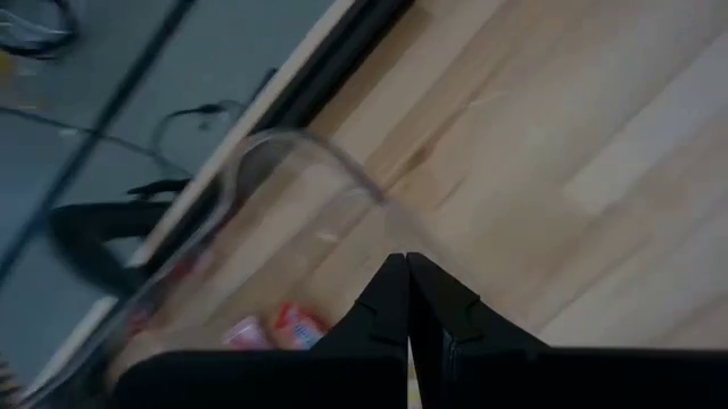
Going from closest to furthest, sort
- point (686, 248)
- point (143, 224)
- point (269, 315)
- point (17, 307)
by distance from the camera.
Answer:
point (686, 248), point (269, 315), point (143, 224), point (17, 307)

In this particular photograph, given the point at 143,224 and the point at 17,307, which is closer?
the point at 143,224

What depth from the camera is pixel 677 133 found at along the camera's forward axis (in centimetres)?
18.0

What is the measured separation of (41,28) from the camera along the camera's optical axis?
1483 mm

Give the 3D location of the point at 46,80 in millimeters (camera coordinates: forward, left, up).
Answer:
(1493, 1312, 524)

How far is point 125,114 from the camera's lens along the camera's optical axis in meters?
1.378

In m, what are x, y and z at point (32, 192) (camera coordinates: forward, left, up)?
(1.526, 1.399, 0.064)

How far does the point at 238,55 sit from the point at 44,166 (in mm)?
997

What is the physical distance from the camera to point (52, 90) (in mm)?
1483

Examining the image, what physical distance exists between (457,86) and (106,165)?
1.602 metres

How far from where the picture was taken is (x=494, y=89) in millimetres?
204

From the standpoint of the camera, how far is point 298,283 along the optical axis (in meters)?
0.240

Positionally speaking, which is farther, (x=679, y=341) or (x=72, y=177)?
(x=72, y=177)

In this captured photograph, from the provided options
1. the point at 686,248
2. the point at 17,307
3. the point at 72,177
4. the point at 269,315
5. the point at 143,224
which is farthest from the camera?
the point at 17,307

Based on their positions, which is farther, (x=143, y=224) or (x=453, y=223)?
(x=143, y=224)

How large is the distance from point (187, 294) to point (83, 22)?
1.725 m

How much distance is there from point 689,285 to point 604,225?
0.047 metres

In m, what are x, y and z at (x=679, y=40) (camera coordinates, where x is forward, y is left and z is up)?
(0.179, -0.154, 0.082)

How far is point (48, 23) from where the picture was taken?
1.484 m

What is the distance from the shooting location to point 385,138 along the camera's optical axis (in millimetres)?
222

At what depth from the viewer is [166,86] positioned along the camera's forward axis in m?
1.322

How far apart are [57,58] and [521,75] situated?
6.292 feet

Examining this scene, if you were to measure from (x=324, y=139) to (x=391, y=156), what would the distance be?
0.045m
